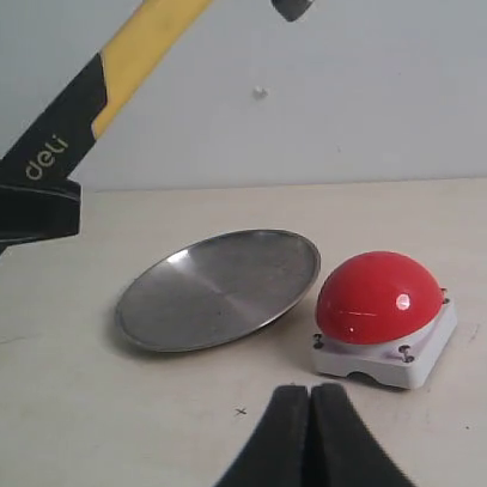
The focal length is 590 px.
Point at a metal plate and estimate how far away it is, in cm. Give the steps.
Position in the image: (218, 290)
Edges: (118, 324), (319, 257)
Span in the image = √((319 − 118)² + (324 − 257)²) = 212 px
Physical span ≈ 19.9 cm
Depth = focal length × physical span / span in the image = 590 × 19.9 / 212 = 55.4 cm
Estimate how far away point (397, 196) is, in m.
0.688
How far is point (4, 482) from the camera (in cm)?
42.4
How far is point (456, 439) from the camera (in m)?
0.364
